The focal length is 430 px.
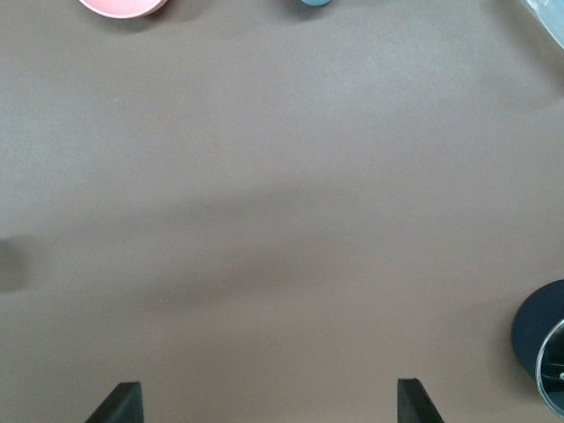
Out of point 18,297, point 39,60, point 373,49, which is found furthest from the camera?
point 18,297

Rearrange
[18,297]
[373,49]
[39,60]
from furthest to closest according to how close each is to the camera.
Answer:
[18,297] > [39,60] > [373,49]

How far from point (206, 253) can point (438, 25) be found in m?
0.41

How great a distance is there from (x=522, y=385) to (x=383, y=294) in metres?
0.25

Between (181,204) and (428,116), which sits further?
(181,204)

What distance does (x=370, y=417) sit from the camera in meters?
0.63

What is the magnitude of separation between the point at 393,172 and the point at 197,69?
0.916 ft

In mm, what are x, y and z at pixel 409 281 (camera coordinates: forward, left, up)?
(580, -174, -96)

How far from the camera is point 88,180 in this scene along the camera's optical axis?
23.25 inches

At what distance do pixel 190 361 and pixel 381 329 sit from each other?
283mm

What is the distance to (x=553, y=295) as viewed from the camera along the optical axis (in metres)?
0.54

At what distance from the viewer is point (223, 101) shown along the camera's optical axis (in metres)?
0.55

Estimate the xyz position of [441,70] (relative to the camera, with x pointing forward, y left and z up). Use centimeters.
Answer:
(52.2, -19.4, 17.1)

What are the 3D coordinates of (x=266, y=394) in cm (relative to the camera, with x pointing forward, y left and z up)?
(63.5, 2.3, -27.4)

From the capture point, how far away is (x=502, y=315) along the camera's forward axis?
0.58 metres

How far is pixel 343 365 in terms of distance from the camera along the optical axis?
24.17 inches

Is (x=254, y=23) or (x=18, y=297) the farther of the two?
(x=18, y=297)

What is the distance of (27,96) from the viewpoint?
575 millimetres

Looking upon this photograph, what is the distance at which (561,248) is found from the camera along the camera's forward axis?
551 mm

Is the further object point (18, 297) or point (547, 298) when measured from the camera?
point (18, 297)

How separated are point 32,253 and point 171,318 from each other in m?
0.21

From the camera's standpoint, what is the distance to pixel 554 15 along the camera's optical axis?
1.552 feet

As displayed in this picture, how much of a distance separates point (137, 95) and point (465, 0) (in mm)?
414
